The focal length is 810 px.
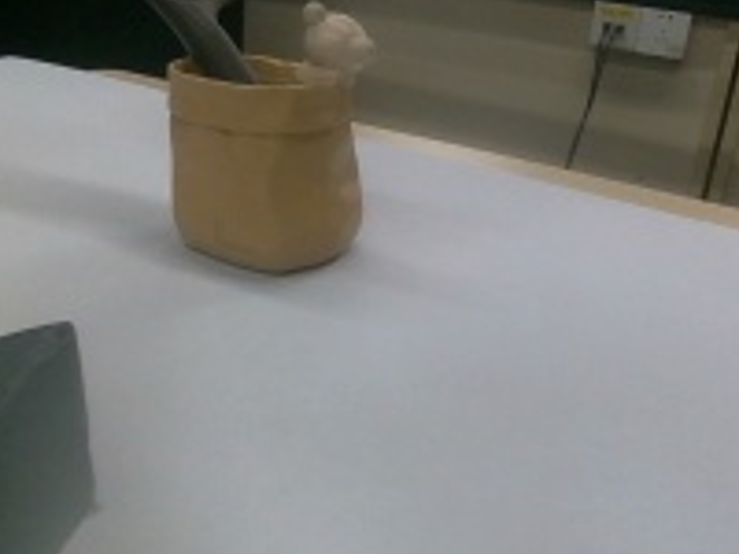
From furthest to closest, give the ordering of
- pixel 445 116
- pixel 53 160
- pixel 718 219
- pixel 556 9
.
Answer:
pixel 445 116 > pixel 556 9 > pixel 718 219 > pixel 53 160

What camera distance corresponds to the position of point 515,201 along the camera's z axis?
0.438m

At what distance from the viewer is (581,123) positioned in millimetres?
1531

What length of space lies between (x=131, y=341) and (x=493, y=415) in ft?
0.426

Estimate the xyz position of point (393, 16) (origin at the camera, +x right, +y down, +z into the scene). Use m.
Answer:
(0.051, -0.527, 1.638)

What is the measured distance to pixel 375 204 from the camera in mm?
421

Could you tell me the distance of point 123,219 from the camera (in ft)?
1.269

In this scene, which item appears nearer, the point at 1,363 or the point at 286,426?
the point at 1,363

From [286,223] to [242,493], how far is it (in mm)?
138

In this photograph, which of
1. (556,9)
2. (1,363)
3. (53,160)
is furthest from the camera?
(556,9)

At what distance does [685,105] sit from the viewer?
1.430 metres

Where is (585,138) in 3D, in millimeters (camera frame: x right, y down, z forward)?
(417, -266, 1536)

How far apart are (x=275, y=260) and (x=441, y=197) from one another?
13.3cm

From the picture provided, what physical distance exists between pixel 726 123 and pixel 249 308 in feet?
4.360

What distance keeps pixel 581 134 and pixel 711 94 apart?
24.4cm

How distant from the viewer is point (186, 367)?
0.273m

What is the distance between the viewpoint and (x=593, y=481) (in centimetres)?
22.8

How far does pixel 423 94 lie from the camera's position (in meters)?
1.666

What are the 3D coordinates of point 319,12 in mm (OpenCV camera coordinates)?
(-20, -108, 332)

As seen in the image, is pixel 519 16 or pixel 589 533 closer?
pixel 589 533

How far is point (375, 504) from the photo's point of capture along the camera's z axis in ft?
0.711

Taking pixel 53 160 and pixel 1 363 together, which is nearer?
pixel 1 363

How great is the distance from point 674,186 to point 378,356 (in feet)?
4.429
